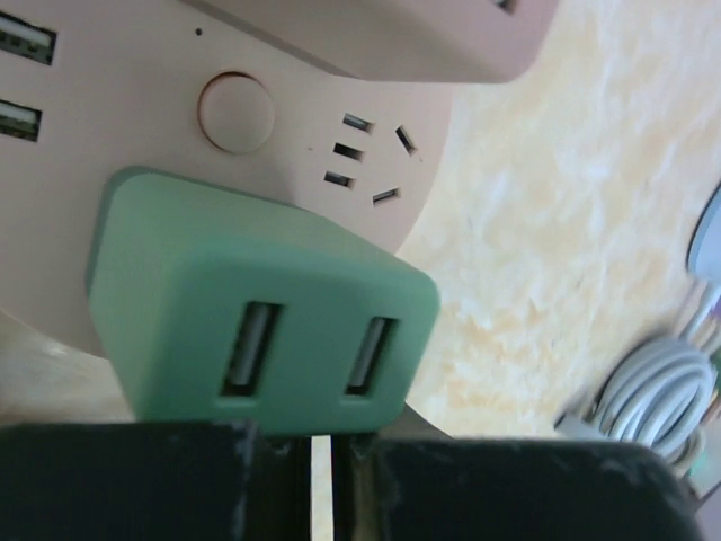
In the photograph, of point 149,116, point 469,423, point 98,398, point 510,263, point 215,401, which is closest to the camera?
point 215,401

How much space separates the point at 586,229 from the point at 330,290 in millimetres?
232

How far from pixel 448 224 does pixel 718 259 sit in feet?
0.836

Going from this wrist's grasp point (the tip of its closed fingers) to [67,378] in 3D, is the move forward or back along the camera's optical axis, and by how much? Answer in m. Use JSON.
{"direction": "back", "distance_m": 0.023}

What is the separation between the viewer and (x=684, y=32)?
0.753 feet

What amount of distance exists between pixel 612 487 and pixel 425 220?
0.505 feet

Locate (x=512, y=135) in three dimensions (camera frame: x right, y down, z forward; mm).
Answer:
(57, -52, 191)

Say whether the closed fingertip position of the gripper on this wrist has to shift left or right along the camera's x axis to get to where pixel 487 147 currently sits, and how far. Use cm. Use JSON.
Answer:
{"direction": "right", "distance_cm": 5.8}

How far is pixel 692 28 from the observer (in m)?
0.232

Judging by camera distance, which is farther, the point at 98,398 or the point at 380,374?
the point at 98,398

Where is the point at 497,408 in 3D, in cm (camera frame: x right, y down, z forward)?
(8.0, 8.2, 29.5)

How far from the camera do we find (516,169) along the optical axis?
0.202m

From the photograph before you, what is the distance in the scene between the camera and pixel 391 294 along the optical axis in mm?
67

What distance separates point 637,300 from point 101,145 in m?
0.356

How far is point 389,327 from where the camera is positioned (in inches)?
2.78

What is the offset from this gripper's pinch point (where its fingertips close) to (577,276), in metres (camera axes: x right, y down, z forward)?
(0.130, -0.016, 0.128)

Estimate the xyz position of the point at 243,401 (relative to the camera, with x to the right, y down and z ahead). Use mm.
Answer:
(-15, 17, 61)

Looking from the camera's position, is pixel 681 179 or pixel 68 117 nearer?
pixel 68 117

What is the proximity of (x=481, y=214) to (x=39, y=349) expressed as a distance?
0.161 metres

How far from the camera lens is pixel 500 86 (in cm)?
17.5

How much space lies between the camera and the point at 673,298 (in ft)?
1.276

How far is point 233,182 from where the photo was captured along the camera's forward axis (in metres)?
0.097

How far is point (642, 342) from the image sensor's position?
0.396 meters

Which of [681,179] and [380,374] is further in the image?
[681,179]

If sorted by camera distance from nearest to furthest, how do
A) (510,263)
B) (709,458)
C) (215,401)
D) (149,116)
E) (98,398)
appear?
(215,401)
(149,116)
(98,398)
(510,263)
(709,458)

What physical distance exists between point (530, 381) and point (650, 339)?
160 millimetres

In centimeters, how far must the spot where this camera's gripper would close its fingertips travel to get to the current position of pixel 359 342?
8.3
